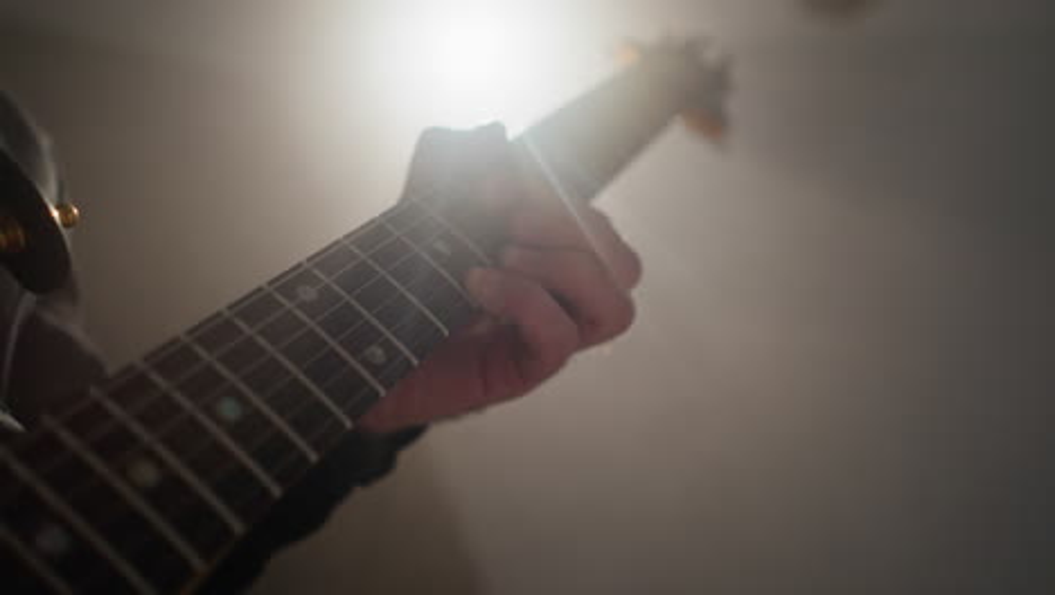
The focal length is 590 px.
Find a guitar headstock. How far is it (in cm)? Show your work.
Position in the image: (690, 80)
Edges: (634, 41), (727, 129)
Size in the image = √((727 − 634)² + (129 − 41)²) = 128 px
True size ≈ 8.0 cm
Depth = focal length × true size / size in the image = 590 × 8.0 / 128 = 36.9 cm
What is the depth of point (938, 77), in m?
0.336
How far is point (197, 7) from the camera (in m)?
0.298
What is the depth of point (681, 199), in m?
0.352
